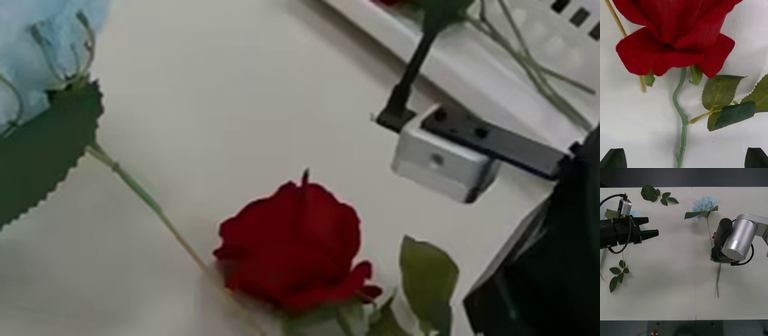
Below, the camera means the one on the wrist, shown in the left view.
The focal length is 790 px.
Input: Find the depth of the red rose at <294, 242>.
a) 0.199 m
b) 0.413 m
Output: b
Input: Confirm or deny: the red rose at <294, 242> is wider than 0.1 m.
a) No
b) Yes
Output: a
